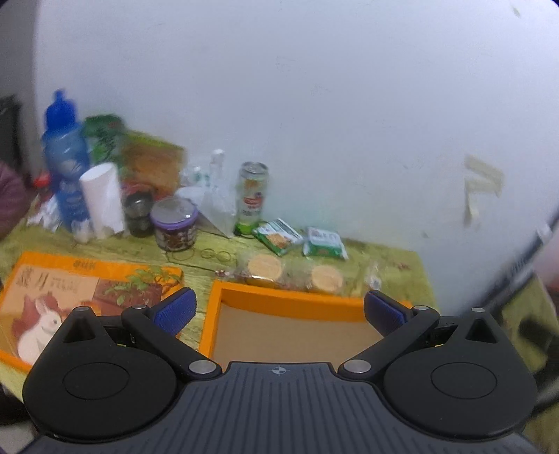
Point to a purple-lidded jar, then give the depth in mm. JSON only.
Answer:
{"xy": [174, 224], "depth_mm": 482}

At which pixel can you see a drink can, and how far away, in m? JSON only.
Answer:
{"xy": [252, 197], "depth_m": 0.543}

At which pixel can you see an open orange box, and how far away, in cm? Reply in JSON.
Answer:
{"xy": [289, 297], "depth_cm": 42.3}

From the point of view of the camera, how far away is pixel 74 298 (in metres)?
0.326

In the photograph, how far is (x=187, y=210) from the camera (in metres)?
0.512

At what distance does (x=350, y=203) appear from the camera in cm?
60.6

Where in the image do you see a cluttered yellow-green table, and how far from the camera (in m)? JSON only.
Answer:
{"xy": [391, 254], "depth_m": 0.652}

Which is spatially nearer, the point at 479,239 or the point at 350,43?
the point at 350,43

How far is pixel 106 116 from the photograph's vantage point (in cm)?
47.2

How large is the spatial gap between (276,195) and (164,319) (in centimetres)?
52.4

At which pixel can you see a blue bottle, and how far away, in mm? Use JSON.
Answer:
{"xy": [64, 156], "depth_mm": 380}

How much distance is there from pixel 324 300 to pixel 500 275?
807 millimetres

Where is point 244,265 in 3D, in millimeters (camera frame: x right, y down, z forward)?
(-72, 75, 530)

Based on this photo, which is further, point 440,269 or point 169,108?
point 440,269

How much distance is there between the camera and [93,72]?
0.435 meters

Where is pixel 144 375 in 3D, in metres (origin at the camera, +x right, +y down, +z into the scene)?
(-0.034, 0.037, 0.052)

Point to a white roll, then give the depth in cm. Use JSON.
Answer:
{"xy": [101, 199], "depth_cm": 45.2}

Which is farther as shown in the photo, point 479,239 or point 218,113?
point 479,239

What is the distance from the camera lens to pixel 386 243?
0.663m

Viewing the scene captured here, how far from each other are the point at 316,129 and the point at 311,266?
0.972 feet

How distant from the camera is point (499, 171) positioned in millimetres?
505

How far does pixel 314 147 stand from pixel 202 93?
26.8cm

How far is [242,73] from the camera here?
0.456m
